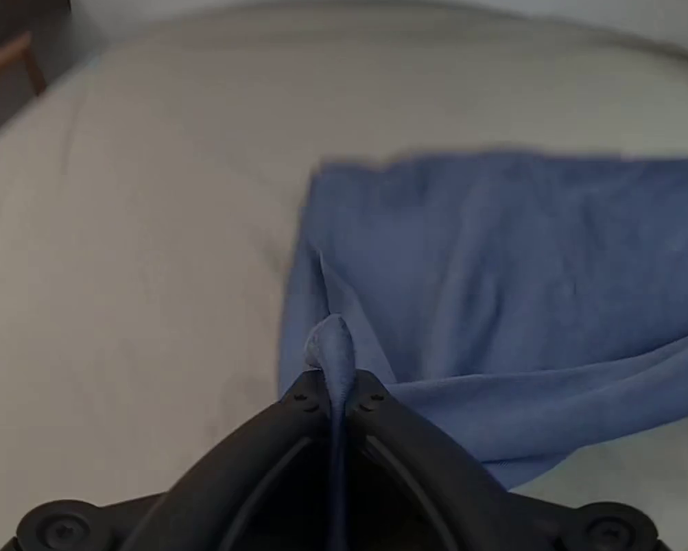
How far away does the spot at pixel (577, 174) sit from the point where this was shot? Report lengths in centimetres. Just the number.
36.0
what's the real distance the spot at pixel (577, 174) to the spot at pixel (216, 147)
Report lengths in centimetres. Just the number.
42.5
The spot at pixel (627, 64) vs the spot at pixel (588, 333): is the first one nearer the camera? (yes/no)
No
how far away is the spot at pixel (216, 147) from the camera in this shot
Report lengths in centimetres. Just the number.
44.8
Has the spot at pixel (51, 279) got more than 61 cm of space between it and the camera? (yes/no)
No
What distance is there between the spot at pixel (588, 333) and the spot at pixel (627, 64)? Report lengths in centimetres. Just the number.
87.4
